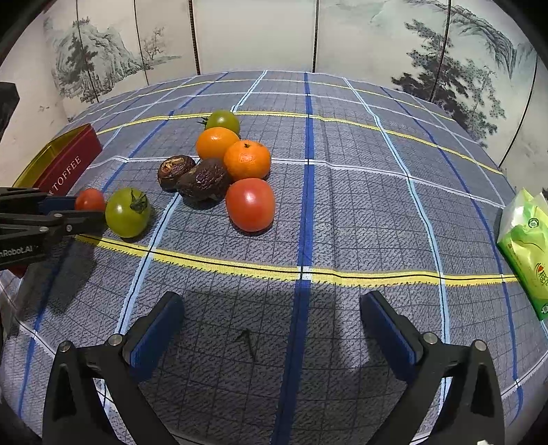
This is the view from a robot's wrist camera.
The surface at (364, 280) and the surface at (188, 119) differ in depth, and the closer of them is the surface at (364, 280).
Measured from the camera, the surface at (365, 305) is 10 centimetres away.
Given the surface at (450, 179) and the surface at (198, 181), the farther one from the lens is the surface at (450, 179).
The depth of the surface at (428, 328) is 9 centimetres.
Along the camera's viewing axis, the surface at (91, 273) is 12 centimetres out.
